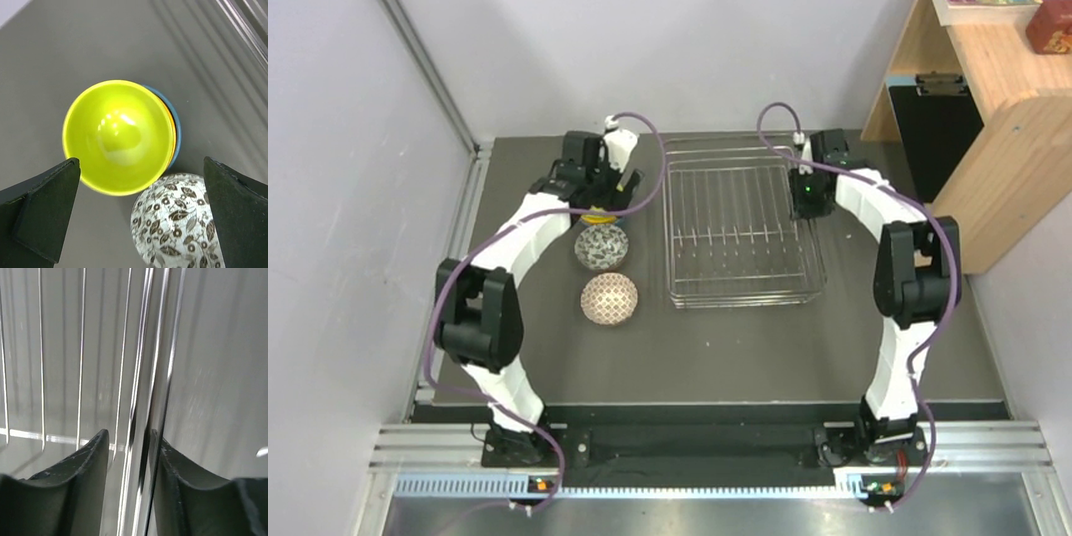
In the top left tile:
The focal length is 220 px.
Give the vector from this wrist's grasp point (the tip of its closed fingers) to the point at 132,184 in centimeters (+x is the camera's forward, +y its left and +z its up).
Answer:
(7.0, 0.5, -3.1)

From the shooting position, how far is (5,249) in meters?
0.071

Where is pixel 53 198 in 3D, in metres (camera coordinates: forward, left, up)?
(0.107, 0.039, -0.031)

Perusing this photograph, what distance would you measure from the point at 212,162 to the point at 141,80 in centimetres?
18.2

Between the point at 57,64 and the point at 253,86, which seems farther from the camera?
the point at 57,64

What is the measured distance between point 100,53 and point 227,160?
219 mm

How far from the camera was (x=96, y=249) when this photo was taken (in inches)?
12.41

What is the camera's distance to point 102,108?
0.231 meters

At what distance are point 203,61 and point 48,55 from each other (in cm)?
22.6

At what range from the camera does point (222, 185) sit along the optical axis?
11.1 centimetres

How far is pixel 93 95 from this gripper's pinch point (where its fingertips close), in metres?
0.100

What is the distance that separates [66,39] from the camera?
320 mm

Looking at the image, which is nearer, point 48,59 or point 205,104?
point 205,104

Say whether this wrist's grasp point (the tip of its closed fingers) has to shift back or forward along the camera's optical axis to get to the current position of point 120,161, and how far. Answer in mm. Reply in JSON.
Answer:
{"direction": "forward", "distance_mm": 90}

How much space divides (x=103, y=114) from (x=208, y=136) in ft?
0.419

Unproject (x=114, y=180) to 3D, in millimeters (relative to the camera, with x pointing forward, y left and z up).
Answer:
(229, 20, -48)

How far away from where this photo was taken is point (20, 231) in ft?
0.258

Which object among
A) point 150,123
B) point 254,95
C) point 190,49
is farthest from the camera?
point 190,49

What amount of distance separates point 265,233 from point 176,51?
0.789 ft

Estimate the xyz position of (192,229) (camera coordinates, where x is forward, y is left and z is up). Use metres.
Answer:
(0.268, -0.073, -0.119)

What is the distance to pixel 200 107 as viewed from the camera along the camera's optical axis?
0.863 ft

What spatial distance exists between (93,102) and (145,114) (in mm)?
54

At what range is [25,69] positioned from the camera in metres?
0.345

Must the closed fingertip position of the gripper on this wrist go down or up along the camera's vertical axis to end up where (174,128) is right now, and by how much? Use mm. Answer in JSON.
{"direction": "up", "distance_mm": 25}

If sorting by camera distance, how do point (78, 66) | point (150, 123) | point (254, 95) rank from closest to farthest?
point (150, 123) → point (254, 95) → point (78, 66)

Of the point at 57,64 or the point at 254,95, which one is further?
the point at 57,64

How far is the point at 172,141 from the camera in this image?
0.201 m
